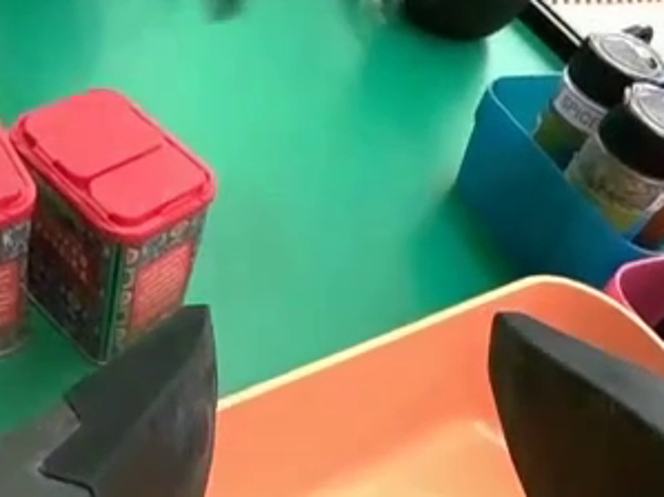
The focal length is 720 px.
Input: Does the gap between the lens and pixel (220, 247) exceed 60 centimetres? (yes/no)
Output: no
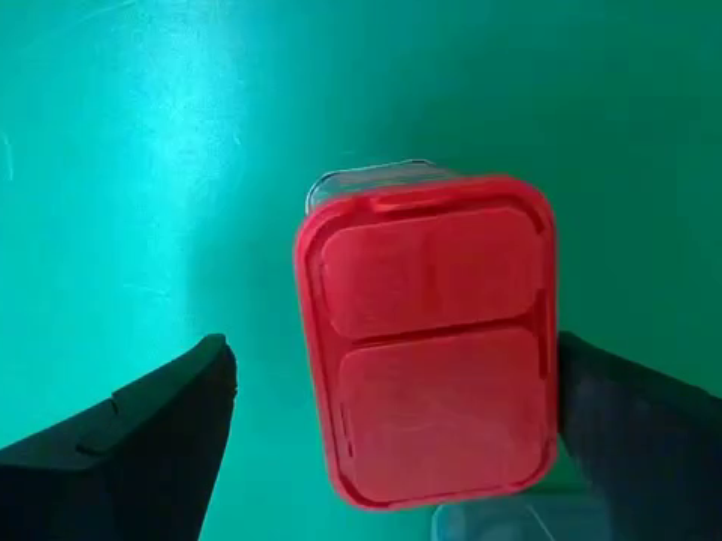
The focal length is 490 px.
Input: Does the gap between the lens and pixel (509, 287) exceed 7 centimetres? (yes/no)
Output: yes
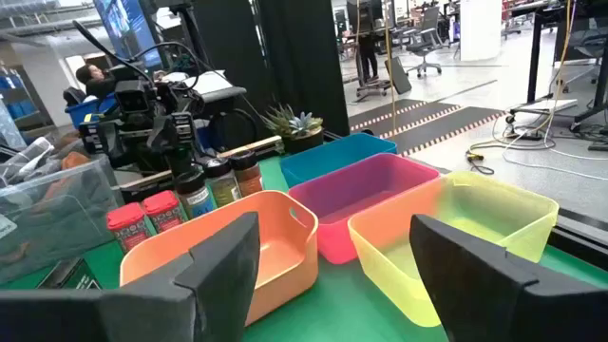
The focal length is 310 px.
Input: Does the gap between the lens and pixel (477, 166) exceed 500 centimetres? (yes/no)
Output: no
